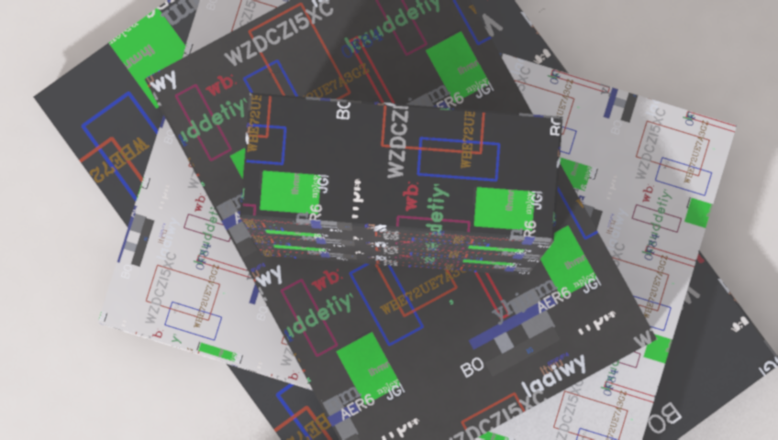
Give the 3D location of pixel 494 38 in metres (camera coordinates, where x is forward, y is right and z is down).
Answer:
(1.095, 0.040, -0.069)

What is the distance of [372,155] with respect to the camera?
2.857ft

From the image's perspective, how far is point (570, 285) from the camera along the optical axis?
103.7cm

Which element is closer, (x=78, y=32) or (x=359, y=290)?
(x=359, y=290)

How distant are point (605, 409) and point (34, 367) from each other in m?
0.22

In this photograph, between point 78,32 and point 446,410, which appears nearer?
point 446,410

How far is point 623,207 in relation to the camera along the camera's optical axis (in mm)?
1066

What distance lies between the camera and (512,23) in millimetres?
1095

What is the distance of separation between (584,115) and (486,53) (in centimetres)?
5.0

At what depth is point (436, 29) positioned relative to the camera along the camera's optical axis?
3.425 feet

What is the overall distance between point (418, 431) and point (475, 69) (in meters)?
0.13

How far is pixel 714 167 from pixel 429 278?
11.7 centimetres

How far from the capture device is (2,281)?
1.10 metres

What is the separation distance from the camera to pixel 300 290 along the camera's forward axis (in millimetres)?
1036

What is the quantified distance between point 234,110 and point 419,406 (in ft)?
0.41

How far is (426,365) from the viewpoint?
103.4 cm

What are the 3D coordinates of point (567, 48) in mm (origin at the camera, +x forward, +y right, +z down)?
(1110, 69, -66)

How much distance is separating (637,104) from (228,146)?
0.15 metres

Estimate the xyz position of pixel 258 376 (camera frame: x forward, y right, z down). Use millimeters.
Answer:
(1084, -49, 59)

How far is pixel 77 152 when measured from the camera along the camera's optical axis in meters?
1.09

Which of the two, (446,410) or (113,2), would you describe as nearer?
(446,410)
